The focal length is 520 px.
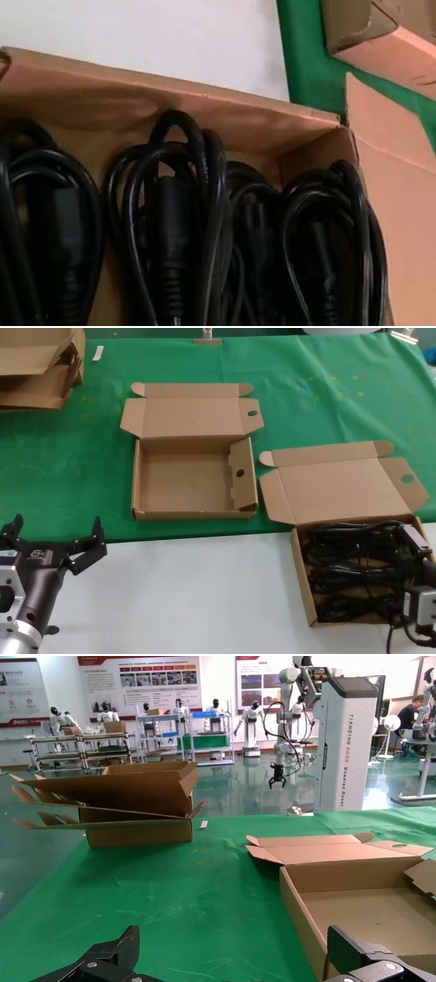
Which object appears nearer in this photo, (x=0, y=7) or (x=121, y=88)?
(x=121, y=88)

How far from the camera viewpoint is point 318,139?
0.284m

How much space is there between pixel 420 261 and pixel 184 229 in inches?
6.90

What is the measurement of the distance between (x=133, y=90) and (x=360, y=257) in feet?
0.399

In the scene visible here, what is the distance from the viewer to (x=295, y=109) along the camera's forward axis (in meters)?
0.256

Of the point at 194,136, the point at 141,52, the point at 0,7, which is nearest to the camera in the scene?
the point at 194,136

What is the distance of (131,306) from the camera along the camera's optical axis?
231mm

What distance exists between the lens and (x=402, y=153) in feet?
1.136

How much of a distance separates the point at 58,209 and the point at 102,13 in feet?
0.405

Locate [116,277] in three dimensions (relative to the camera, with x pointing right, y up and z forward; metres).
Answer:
(-0.045, -0.050, 0.230)

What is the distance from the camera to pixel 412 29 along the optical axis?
0.336 metres

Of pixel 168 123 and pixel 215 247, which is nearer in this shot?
pixel 215 247

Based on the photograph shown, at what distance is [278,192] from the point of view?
27.1cm

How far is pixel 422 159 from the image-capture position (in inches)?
14.81

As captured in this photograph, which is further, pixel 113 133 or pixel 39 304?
pixel 113 133

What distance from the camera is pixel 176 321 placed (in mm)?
202

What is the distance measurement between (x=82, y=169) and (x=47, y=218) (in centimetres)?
2.5

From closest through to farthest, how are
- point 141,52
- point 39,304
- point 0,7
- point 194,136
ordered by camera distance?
point 39,304 → point 194,136 → point 0,7 → point 141,52

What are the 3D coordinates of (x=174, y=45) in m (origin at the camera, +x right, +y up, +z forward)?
(-0.025, 0.067, 0.299)

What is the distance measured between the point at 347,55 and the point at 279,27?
50 millimetres

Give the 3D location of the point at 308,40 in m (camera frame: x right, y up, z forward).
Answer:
(0.061, 0.083, 0.352)

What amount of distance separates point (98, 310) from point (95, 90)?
0.304 ft

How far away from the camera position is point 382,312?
23.4cm
